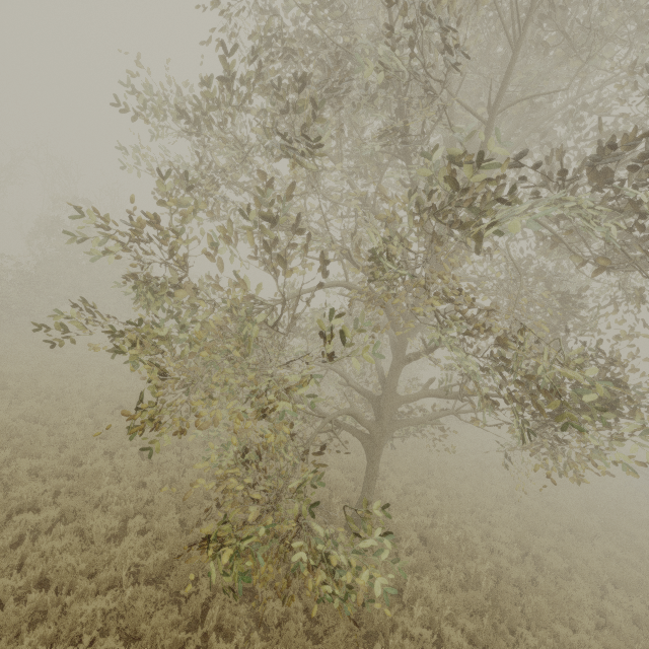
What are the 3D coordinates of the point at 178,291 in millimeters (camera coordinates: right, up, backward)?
(-2426, 549, -5410)

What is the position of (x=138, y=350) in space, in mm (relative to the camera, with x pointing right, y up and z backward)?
(-2607, -362, -4547)

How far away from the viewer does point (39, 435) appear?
31.0 ft

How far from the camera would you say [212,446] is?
5031 millimetres

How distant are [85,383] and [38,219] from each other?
1274cm

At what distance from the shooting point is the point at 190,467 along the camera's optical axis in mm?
10445

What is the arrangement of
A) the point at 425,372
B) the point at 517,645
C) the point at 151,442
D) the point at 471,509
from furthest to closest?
the point at 425,372 > the point at 471,509 > the point at 517,645 > the point at 151,442

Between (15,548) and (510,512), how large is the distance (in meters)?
15.0

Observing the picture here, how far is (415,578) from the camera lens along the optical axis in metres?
7.82

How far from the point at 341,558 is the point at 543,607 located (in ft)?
22.8

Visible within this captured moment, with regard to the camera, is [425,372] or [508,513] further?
[425,372]

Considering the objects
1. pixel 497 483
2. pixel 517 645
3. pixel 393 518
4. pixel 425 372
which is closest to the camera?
pixel 517 645

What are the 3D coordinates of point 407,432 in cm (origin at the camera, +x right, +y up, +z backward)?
(314, -410, -1231)

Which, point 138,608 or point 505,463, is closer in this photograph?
point 138,608

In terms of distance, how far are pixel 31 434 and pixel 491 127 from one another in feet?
46.7

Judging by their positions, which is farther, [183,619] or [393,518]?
[393,518]

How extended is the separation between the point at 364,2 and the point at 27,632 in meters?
15.0

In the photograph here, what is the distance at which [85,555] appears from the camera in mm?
6242

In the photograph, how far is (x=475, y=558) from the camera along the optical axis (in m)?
9.84

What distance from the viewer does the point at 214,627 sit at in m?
6.04

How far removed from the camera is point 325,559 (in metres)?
4.78

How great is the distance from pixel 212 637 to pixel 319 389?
784 centimetres

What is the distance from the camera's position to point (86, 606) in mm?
5465
